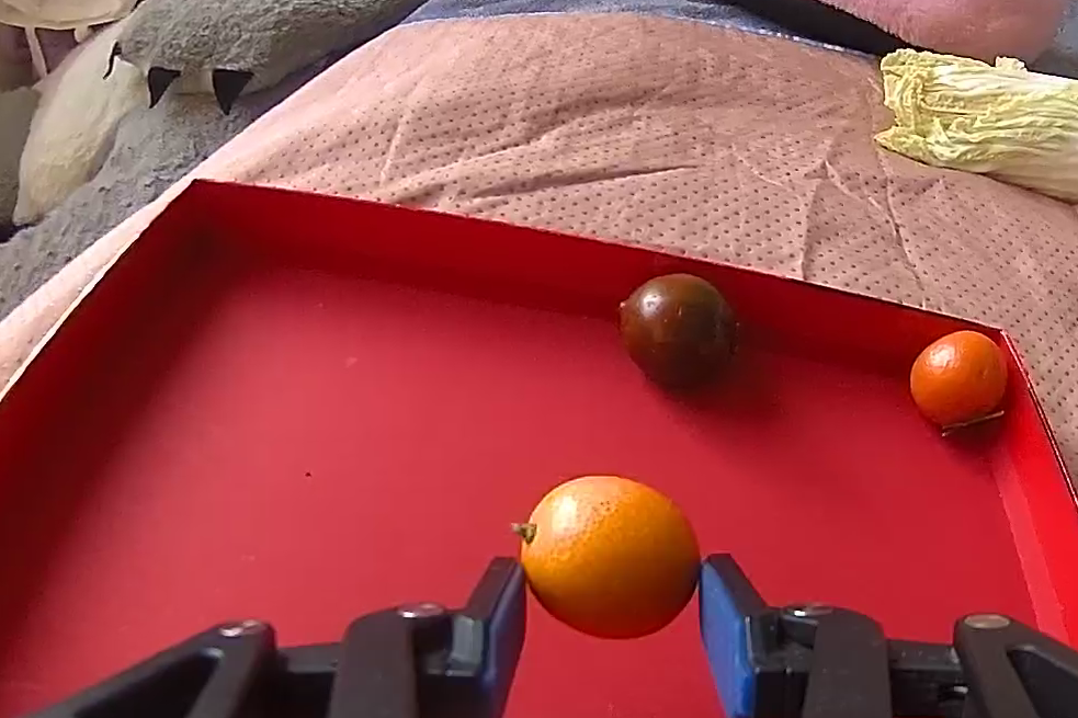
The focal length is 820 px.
Query: Should someone behind the camera, looking the same way, grab the red tray at pixel (298,412) with their right or left hand if they want to reach across their body?
Options: left | right
Result: right
Query: If the photo were flipped horizontally, which side would the red tray at pixel (298,412) be on, left or right?
Options: left | right
Result: right
Query: Does the dark brown fruit at pixel (677,323) fall short of being as close to the camera as the orange fruit at pixel (609,551)?
Options: yes | no
Result: yes
Query: If the orange fruit at pixel (609,551) and the dark brown fruit at pixel (677,323) were towed in a line straight toward the camera, would the orange fruit at pixel (609,551) be in front?
Options: yes | no
Result: yes
